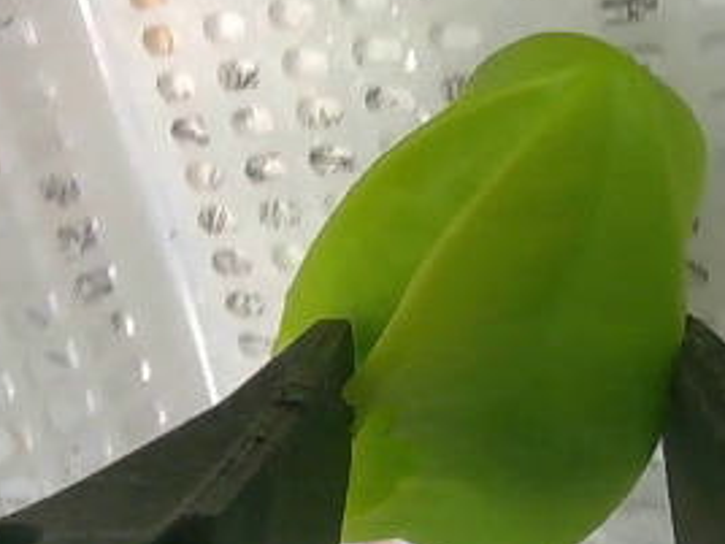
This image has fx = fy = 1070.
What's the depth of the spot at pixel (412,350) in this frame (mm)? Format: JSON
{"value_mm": 133}
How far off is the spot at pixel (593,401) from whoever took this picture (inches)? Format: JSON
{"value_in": 5.2}
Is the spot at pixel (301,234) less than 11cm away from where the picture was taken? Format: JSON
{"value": false}
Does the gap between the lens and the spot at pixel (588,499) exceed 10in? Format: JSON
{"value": false}
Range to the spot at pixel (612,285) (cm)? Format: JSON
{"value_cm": 12.5}
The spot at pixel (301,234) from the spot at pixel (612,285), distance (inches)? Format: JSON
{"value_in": 4.0}
